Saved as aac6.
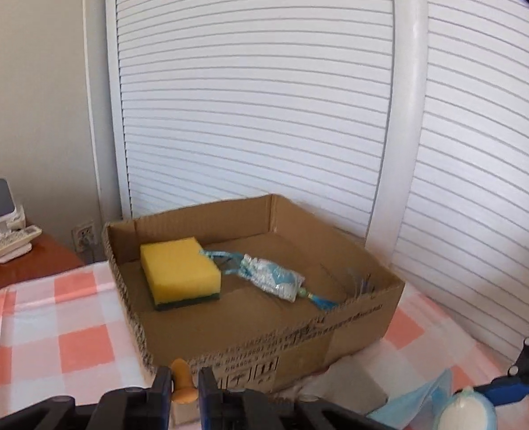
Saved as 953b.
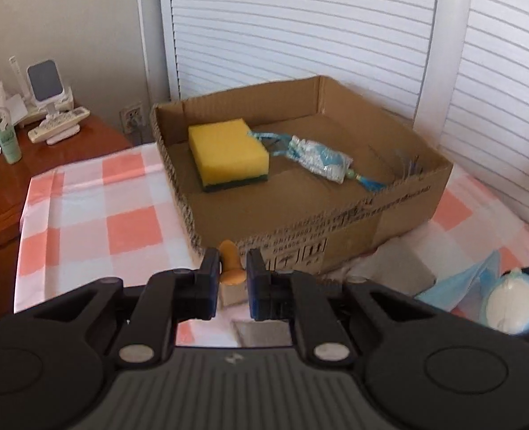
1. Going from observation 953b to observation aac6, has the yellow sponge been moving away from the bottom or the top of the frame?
the top
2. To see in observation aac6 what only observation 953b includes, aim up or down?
down
